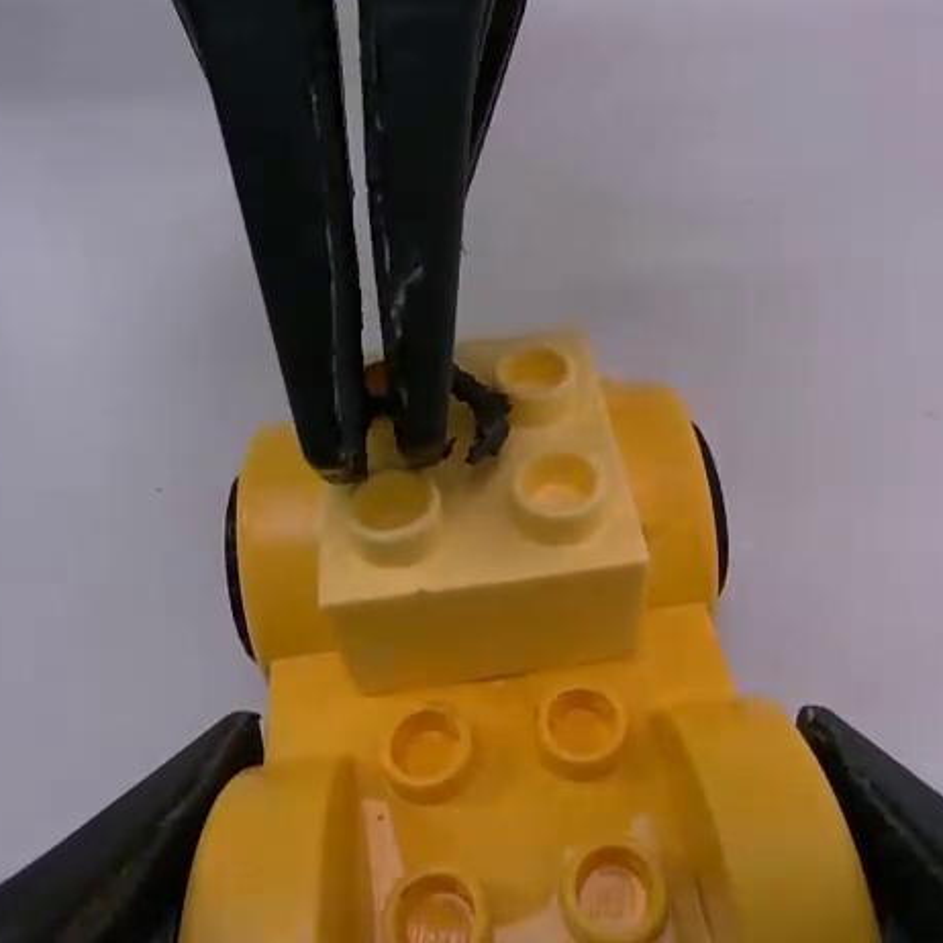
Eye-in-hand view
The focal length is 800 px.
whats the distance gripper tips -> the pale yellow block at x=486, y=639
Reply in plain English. Measured from the fingertips, the pale yellow block at x=486, y=639 is 0.019 m away.
